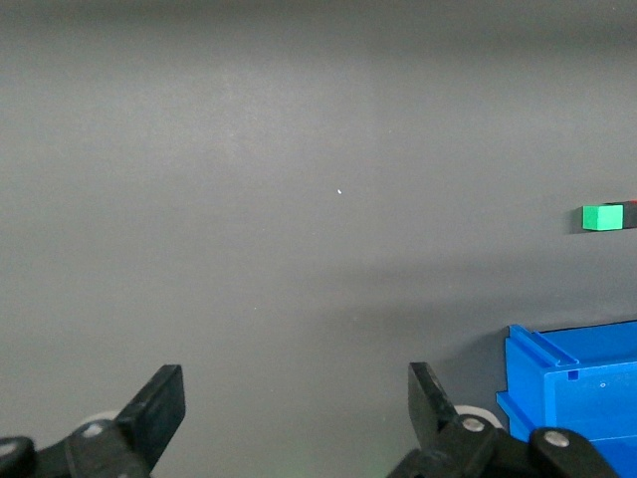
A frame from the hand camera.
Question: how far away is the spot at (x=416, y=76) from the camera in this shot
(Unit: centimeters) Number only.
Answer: 55.2

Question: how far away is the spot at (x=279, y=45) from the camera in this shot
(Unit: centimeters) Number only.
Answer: 54.4

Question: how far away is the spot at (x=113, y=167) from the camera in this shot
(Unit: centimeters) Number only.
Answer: 56.9

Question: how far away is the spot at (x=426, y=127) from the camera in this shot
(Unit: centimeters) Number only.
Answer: 56.4

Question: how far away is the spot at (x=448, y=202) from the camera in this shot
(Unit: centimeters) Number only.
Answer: 58.2

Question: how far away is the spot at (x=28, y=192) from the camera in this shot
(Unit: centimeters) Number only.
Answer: 57.4

